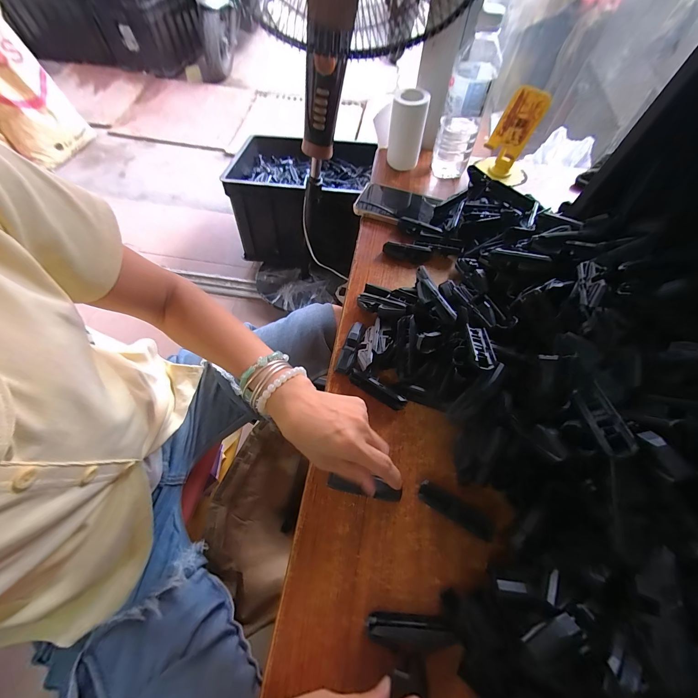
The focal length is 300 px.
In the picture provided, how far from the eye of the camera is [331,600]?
27.0cm

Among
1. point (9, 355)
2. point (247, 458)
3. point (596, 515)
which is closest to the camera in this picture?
point (9, 355)

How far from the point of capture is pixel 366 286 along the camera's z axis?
418mm

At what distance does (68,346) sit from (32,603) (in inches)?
10.13

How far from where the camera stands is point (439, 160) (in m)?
0.562

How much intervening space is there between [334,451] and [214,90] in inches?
94.70

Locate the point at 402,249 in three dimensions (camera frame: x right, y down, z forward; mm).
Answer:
(80, -151, 456)

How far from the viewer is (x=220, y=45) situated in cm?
176.6

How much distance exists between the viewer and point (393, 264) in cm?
46.5

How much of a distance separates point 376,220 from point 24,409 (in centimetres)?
48.2

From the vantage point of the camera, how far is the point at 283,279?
3.760 ft

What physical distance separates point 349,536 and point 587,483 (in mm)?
212

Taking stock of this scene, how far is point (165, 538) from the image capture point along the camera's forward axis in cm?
39.2

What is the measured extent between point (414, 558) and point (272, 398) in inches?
8.02

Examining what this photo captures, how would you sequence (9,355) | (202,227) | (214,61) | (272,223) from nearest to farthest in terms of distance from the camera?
(9,355)
(272,223)
(202,227)
(214,61)

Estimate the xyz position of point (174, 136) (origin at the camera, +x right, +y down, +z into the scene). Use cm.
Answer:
(-106.3, -129.4, 183.7)

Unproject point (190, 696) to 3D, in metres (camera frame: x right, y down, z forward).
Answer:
(-0.158, 0.347, 0.300)

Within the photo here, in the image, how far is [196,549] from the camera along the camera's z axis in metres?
0.406

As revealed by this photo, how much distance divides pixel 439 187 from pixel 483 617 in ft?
2.052

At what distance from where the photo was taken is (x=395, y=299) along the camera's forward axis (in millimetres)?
390

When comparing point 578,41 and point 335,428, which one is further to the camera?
point 578,41

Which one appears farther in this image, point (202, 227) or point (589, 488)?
point (202, 227)

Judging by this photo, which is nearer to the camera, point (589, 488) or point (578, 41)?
point (589, 488)
